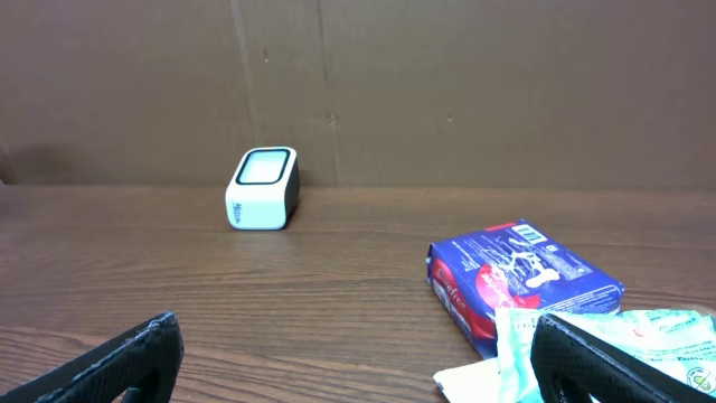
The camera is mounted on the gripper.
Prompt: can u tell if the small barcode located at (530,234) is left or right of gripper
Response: It's right for the small barcode located at (530,234).

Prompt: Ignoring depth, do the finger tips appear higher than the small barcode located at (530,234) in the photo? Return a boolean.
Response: False.

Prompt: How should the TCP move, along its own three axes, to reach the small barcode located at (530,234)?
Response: Move 170 millimeters right, 106 millimeters down and 236 millimeters forward.

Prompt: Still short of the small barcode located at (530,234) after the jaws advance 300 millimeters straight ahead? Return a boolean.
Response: False

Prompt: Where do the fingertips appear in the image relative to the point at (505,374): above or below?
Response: In the image, the fingertips are above the point at (505,374).

